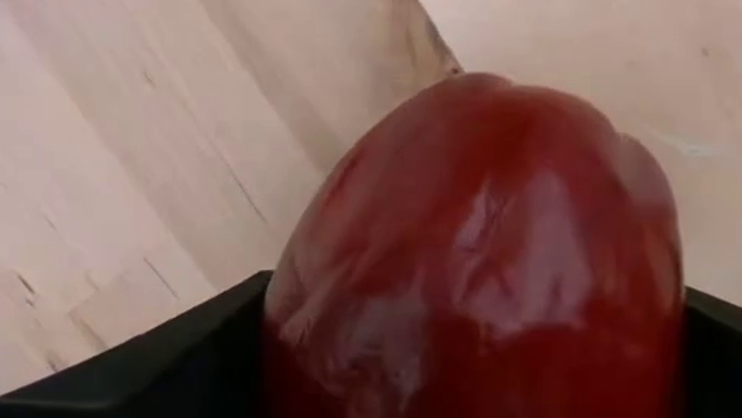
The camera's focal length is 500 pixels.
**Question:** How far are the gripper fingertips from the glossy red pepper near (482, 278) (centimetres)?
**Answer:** 4.5 cm

